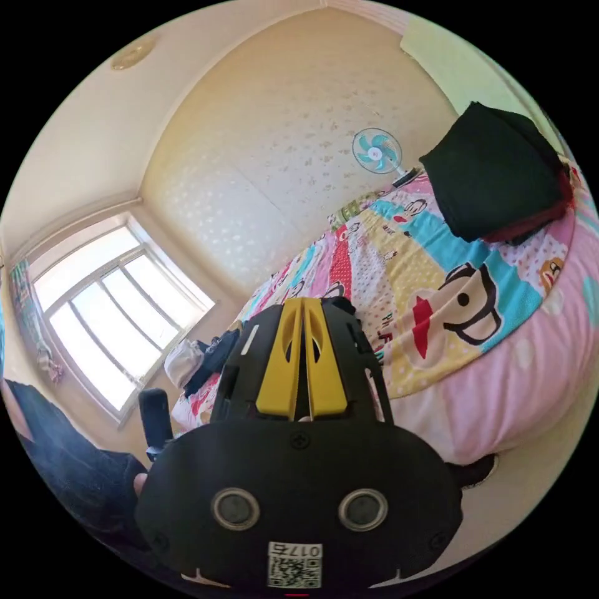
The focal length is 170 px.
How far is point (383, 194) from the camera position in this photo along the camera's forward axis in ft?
3.68

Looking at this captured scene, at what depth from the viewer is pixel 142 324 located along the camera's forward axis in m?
1.52

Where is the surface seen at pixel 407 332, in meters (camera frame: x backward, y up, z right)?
(-0.215, -0.038, 0.157)

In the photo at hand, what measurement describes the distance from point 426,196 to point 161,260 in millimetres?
2802

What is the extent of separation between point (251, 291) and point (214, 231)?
0.89 metres

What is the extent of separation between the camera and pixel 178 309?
6.430 ft

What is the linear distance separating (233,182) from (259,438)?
2.07m

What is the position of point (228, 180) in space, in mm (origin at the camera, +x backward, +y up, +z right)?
(-1493, 1316, -715)

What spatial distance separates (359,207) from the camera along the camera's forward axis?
3.969ft

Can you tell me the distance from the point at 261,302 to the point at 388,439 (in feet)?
4.54

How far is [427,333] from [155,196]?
3121mm

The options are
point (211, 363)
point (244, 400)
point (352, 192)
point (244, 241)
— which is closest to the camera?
point (244, 400)

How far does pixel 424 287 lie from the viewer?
0.906ft

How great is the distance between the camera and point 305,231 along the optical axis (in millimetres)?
1659

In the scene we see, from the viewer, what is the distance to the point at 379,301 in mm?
354

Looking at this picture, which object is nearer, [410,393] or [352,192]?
[410,393]

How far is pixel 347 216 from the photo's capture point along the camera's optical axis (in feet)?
4.19

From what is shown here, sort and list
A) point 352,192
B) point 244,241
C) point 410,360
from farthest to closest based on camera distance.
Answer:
point 244,241 > point 352,192 > point 410,360

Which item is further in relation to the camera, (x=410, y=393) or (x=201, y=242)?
(x=201, y=242)

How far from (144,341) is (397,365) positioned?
7.238ft

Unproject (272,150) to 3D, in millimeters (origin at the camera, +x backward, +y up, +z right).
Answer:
(-1253, 1458, -220)

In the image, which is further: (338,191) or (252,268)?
(252,268)

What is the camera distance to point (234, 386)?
0.07m
